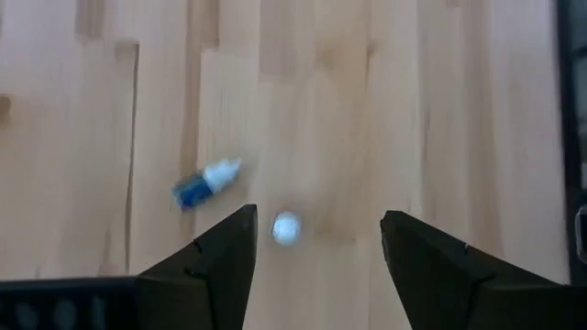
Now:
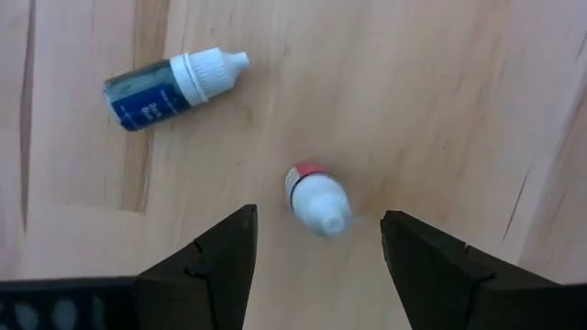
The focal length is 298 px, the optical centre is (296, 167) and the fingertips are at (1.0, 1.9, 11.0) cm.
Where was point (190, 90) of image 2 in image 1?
[212, 185]
